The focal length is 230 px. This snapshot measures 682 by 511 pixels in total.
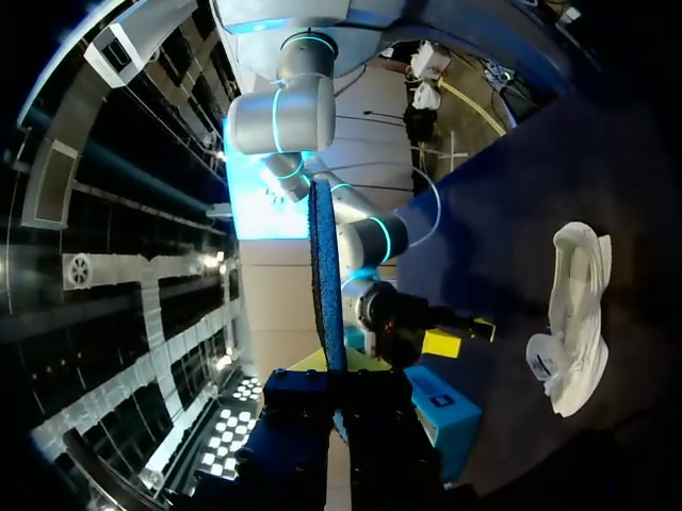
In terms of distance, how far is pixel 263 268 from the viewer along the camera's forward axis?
221.0cm

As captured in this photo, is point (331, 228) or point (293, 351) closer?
point (331, 228)

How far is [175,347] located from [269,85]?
5029 mm

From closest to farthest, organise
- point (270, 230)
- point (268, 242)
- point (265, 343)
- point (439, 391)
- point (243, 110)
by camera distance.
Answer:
point (243, 110), point (439, 391), point (270, 230), point (268, 242), point (265, 343)

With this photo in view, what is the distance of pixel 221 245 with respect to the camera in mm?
5964

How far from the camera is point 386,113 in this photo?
210.5cm

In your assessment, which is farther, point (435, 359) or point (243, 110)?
point (435, 359)

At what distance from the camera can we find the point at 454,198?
0.581 metres

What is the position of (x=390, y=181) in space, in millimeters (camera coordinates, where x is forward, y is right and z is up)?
(2223, 536, 832)

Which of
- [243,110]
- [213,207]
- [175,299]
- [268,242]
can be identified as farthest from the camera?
[213,207]

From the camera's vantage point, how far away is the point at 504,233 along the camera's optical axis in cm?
39.2

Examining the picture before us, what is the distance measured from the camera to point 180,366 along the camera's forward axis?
369.6 centimetres

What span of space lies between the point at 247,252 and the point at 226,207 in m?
4.250

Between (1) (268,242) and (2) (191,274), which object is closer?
(1) (268,242)

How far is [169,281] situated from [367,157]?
4520 millimetres

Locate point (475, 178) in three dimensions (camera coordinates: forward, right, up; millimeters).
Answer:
(475, 351, 212)

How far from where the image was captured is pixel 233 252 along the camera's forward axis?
6.092 metres

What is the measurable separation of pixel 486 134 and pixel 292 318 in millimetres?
2485

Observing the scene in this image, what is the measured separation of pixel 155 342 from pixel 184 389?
1482 millimetres

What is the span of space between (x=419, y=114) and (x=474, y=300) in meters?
2.128

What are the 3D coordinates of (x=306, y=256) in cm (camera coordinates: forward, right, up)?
(224.1, -33.0, 4.7)

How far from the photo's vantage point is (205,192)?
5.076 meters

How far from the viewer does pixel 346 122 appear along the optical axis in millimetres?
2086
